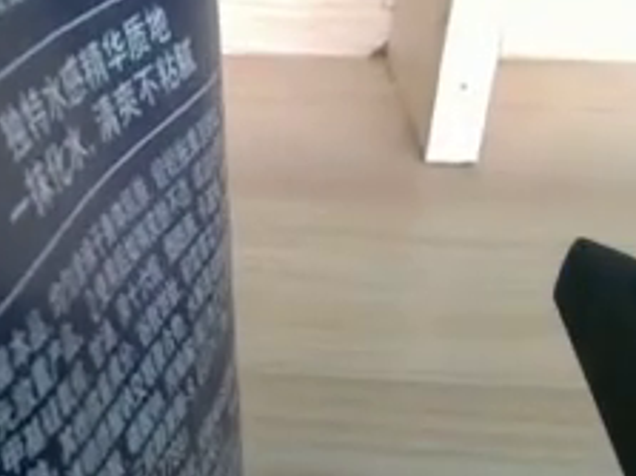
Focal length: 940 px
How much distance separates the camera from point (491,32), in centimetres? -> 32.1 cm
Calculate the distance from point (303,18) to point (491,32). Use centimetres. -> 10.6 cm
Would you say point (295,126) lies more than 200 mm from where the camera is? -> yes
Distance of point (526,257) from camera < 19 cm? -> no
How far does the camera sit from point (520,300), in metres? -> 0.259 m
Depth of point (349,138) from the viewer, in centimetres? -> 34.0 cm
